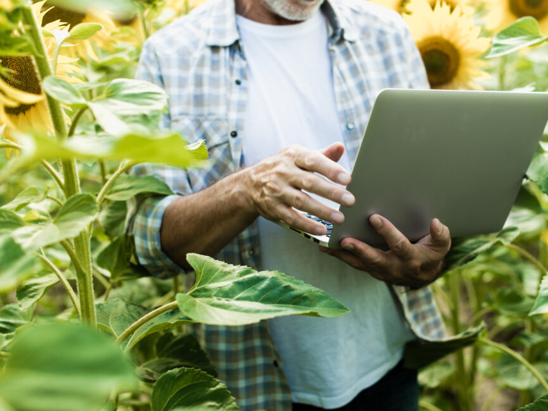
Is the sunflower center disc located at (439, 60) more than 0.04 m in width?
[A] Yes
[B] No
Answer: A
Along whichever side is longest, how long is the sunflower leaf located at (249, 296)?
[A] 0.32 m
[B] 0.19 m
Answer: B
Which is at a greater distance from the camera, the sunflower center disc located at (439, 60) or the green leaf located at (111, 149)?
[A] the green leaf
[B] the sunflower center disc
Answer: B
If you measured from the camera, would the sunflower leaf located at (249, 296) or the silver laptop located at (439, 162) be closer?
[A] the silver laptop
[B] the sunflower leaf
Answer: B
